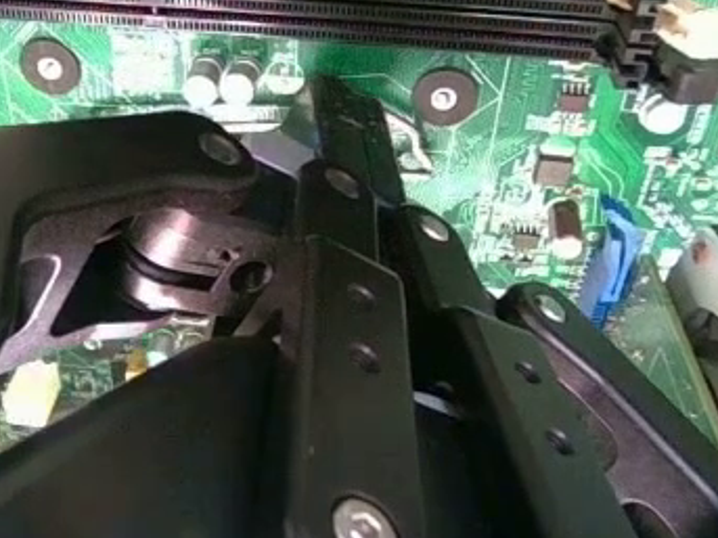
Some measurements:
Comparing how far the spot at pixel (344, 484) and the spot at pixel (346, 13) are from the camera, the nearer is the spot at pixel (344, 484).
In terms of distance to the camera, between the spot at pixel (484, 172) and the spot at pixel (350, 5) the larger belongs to the spot at pixel (484, 172).
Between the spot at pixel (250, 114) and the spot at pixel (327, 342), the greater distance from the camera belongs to the spot at pixel (250, 114).
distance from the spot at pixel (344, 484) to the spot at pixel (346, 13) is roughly 9.3 cm
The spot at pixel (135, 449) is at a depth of 7.0 cm.
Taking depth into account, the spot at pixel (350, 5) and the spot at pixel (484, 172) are 4.6 cm apart.
